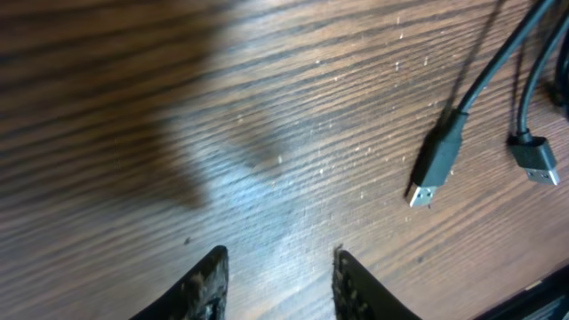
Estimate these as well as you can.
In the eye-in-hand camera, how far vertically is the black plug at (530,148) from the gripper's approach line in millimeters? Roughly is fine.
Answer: 14 up
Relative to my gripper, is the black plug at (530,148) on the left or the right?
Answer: right
